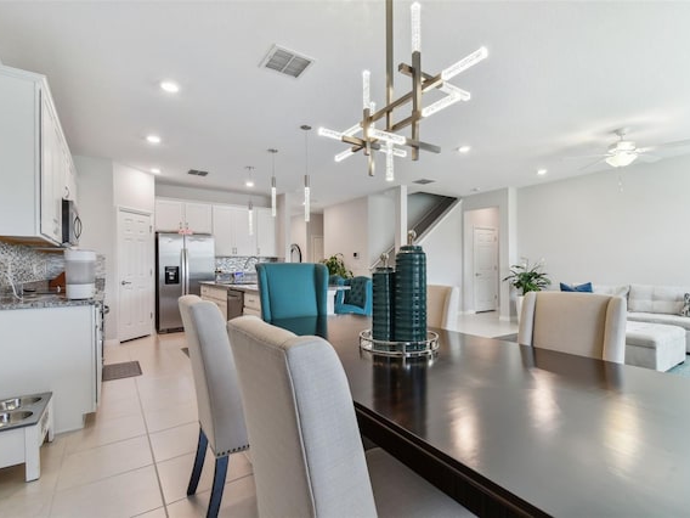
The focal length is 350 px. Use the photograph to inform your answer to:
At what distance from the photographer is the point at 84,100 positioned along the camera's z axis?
10.9 ft

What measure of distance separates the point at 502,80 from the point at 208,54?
2.36 metres

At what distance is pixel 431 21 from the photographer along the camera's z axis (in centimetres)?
219

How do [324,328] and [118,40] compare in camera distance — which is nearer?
[324,328]

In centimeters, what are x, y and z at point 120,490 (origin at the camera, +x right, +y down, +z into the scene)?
(-114, 118, 180)

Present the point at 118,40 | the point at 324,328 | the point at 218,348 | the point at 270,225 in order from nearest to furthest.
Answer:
the point at 218,348, the point at 324,328, the point at 118,40, the point at 270,225

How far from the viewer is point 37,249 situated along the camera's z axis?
12.1ft

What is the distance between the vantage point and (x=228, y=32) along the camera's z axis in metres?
2.34

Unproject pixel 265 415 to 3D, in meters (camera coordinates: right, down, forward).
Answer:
(-0.17, 0.33, 0.75)

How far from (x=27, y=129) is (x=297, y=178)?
13.4 feet

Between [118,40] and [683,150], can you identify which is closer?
[118,40]

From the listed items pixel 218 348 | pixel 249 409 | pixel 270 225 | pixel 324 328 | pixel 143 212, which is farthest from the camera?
pixel 270 225

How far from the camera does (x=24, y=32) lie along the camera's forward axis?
2405 millimetres

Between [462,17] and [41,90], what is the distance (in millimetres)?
2794

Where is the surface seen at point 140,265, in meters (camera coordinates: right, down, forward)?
(-3.26, 0.11, 5.65)

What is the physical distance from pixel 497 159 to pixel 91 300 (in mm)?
5243

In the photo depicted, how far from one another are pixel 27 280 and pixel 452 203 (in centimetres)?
758

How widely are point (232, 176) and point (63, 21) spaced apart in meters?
3.84

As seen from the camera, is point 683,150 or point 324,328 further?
point 683,150

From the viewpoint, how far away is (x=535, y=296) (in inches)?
72.2

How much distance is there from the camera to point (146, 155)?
16.1ft

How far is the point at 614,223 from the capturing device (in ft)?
18.9

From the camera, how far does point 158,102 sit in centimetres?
335
